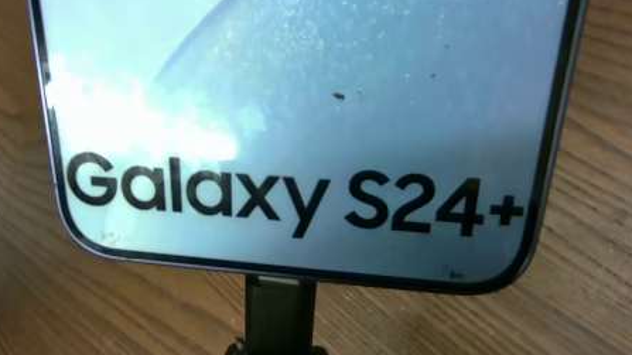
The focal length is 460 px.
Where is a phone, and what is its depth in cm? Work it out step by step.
Position in the image: (304, 95)
Edge pixels: (45, 120), (562, 120)
Size in pixels = 562 - 45 = 517 px
Physical size ~ 7.4 cm
Distance = focal length * physical size / size in pixels = 460 * 7.4 / 517 = 6.6 cm
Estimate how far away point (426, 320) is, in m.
0.20
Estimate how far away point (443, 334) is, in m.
0.19
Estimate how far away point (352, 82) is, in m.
0.06
